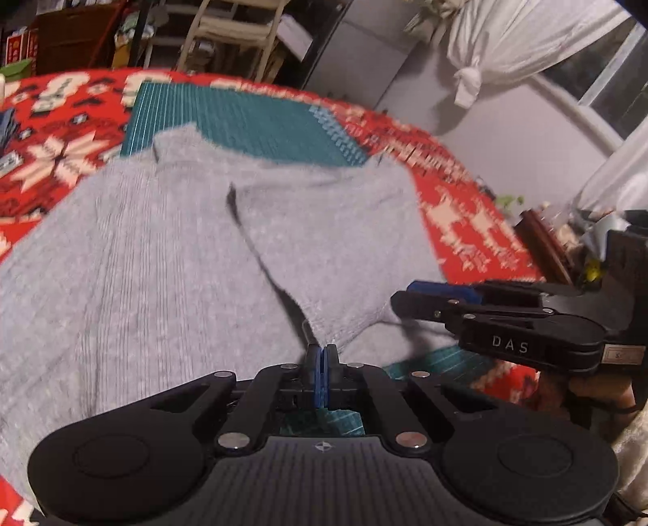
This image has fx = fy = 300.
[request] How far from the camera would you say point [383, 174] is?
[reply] 32.0 cm
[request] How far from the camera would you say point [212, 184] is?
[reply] 20.7 cm
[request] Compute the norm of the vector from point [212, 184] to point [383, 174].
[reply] 19.5 cm
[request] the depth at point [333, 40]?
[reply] 116.8 cm
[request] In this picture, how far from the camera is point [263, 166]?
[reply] 24.4 cm
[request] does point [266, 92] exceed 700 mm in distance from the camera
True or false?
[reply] False
